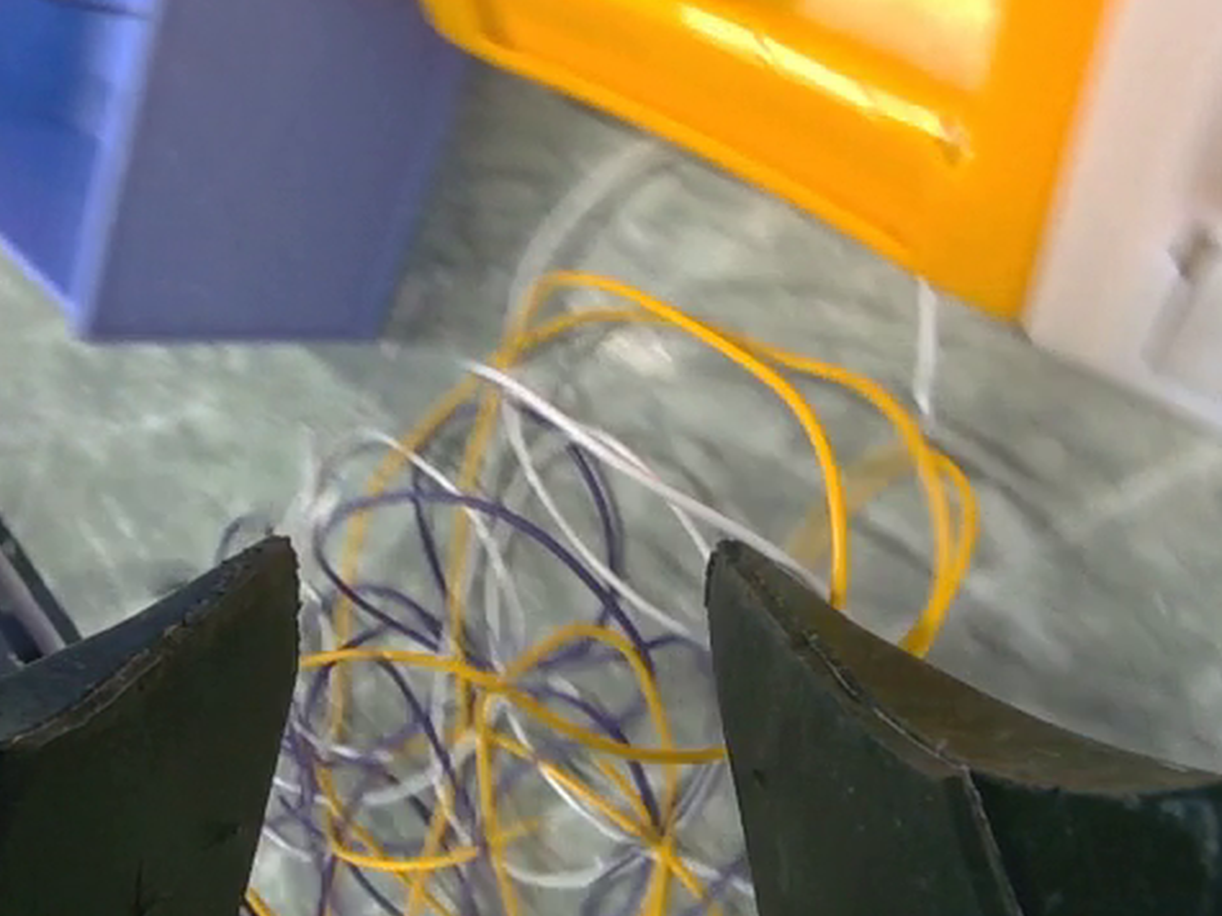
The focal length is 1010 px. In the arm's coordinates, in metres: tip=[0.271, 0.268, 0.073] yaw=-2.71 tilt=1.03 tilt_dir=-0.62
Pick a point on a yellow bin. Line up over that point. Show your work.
Yellow bin: at (852, 14)
Going straight down, the gripper lands at: (714, 525)
Error right in the image ≈ 0.029 m
Error up in the image ≈ 0.090 m
Image right, in the arm's axes = (cos(yaw), sin(yaw)) = (cos(-2.71), sin(-2.71)) = (-0.908, -0.418)
Image up, in the arm's axes = (-sin(yaw), cos(yaw)) = (0.418, -0.908)
Move = error right × image right + error up × image up = 0.029 × (-0.908, -0.418) + 0.090 × (0.418, -0.908) = (0.011, -0.094) m
New position = tip + move = (0.271, 0.268) + (0.011, -0.094) = (0.282, 0.174) m
Length of the move = √(0.011² + (-0.094)²) = 0.095 m
Lined up before the move (within 0.02 m)? 0.095 ≥ 0.02, so no
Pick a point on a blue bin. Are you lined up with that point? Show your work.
Blue bin: at (199, 142)
Going straight down, the gripper lands at: (714, 525)
Error right in the image ≈ -0.073 m
Error up in the image ≈ 0.073 m
Image right, in the arm's axes = (cos(yaw), sin(yaw)) = (cos(-2.71), sin(-2.71)) = (-0.908, -0.418)
Image up, in the arm's axes = (-sin(yaw), cos(yaw)) = (0.418, -0.908)
Move = error right × image right + error up × image up = -0.073 × (-0.908, -0.418) + 0.073 × (0.418, -0.908) = (0.097, -0.036) m
New position = tip + move = (0.271, 0.268) + (0.097, -0.036) = (0.368, 0.232) m
Length of the move = √(0.097² + (-0.036)²) = 0.103 m
Lined up (within 0.02 m)? 0.103 ≥ 0.02, so no
